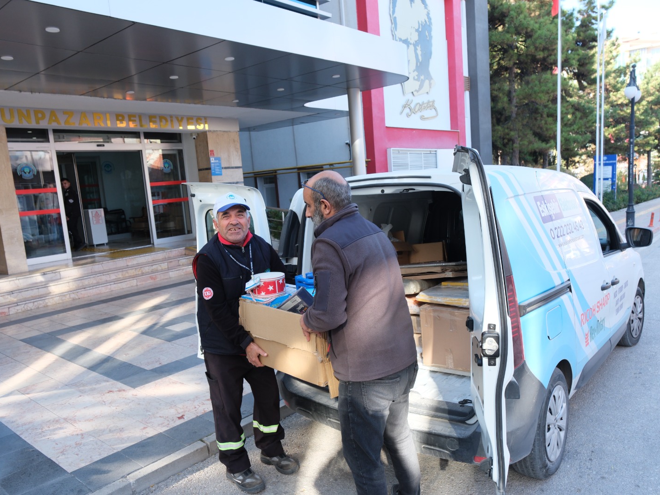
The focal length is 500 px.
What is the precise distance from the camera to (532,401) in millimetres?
2728

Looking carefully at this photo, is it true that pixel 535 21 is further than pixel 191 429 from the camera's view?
Yes

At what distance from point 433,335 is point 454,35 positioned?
62.1ft

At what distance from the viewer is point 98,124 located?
1189 centimetres

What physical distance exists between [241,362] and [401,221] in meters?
2.51

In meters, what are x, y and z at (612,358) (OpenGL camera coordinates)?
(2.88, -1.13, -5.02)

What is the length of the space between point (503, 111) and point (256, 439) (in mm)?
24730

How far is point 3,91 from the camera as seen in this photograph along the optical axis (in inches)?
352

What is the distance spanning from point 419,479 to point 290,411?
186cm

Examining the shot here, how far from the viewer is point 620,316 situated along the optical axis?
4506 millimetres

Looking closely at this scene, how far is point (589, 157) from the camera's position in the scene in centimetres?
4531

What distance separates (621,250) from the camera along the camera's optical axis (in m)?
4.63

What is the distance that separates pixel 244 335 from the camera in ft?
9.85

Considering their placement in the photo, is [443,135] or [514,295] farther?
[443,135]

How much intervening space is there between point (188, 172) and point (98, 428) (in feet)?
37.2

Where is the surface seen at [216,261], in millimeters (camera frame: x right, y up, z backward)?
(-695, -83, -3054)

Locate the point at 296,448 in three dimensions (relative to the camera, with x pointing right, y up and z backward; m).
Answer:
(-0.25, -1.52, -3.76)

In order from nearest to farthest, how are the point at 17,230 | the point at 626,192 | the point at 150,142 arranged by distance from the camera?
1. the point at 17,230
2. the point at 150,142
3. the point at 626,192

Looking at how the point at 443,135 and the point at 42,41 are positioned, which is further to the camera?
the point at 443,135

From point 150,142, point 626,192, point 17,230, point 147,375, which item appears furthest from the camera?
point 626,192

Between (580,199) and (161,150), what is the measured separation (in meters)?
12.5

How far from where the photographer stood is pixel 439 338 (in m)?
3.50

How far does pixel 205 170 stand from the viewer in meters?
14.1
